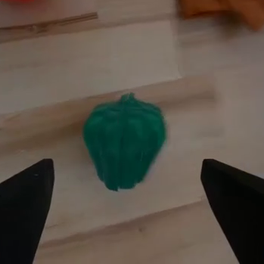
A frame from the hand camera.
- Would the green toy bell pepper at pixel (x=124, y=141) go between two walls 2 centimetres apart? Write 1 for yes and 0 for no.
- 0
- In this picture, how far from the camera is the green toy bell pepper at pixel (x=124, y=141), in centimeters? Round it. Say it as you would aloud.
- thirteen centimetres
